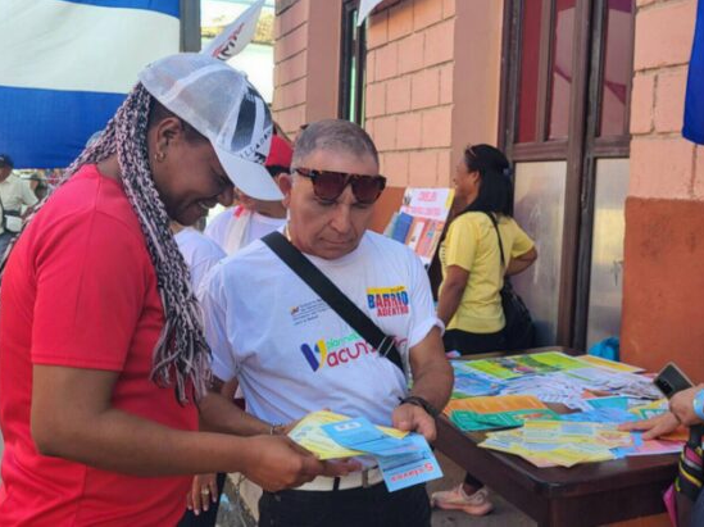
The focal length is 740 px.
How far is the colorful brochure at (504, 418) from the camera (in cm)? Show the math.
Edges: (449, 420), (558, 418)
Actual size ~ 35.2 cm
Size in the image = sqrt((558 - 449)**2 + (420 - 418)**2) = 109 px
Depth = focal length * actual size / size in the image = 740 * 35.2 / 109 = 239.0 cm
